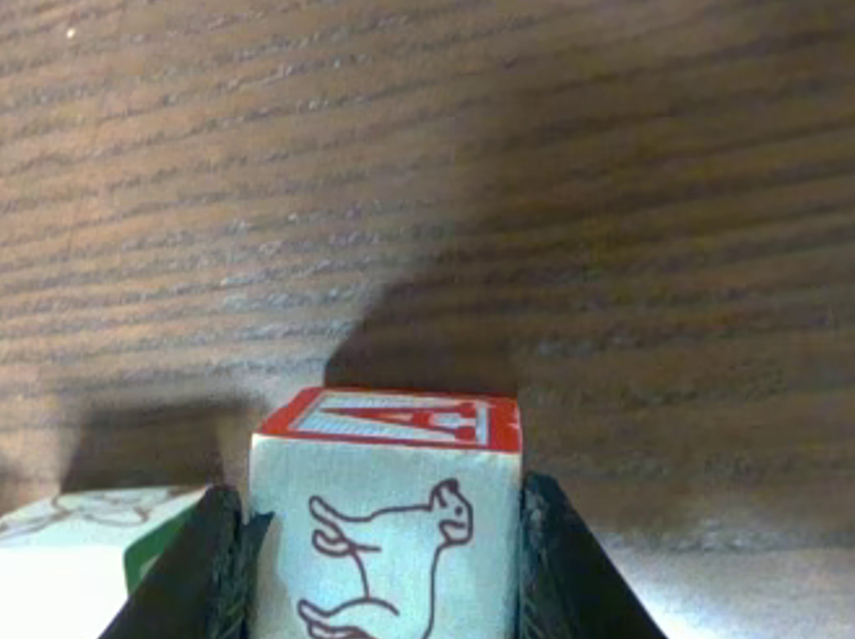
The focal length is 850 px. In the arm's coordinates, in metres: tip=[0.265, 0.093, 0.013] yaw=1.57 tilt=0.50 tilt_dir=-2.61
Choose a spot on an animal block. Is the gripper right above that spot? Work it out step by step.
Animal block: pixel (27, 585)
Where the gripper would land: (362, 557)
Offset right in the image ≈ -0.042 m
Offset up in the image ≈ -0.007 m
Image right, in the arm's axes = (cos(yaw), sin(yaw)) = (cos(1.57), sin(1.57)) = (0.001, 1.000)
Image up, in the arm's axes = (-sin(yaw), cos(yaw)) = (-1.000, 0.001)
Move = offset right * image right + offset up * image up = -0.042 * (0.001, 1.000) + (-0.007) * (-1.000, 0.001) = (0.007, -0.042) m
New position = tip + move = (0.265, 0.093) + (0.007, -0.042) = (0.272, 0.051) m
Distance to move = sqrt(0.007^2 + (-0.042)^2) = 0.043 m
Lined up (within 0.02 m)? 0.043 >= 0.02, so no
